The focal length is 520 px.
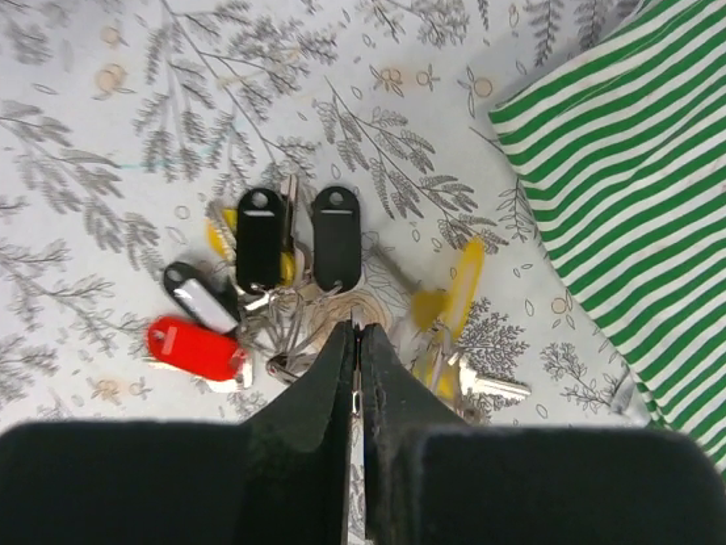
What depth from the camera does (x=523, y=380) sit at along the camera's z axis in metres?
0.248

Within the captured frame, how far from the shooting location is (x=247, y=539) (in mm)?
30

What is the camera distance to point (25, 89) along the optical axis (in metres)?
0.237

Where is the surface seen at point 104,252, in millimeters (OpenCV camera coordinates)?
(-124, -9, 245)

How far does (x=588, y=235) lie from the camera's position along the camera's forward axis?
8.89 inches

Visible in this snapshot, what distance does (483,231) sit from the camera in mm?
240

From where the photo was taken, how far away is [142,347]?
0.250 metres

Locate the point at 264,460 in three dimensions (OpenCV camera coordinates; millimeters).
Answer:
(-6, 12, 33)

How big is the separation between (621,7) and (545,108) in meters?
0.078

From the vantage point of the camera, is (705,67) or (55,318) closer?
(705,67)

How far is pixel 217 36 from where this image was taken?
232 mm

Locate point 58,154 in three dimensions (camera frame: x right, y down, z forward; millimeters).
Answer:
(-144, -56, 240)

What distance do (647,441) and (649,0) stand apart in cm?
22.0

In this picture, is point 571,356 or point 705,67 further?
point 571,356

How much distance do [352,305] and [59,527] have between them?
0.215m

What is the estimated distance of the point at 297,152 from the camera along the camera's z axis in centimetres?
23.8

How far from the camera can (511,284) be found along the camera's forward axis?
0.795 feet

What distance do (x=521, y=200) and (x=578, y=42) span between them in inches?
2.94

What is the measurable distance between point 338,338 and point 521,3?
0.187 m

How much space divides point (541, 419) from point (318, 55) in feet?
0.662
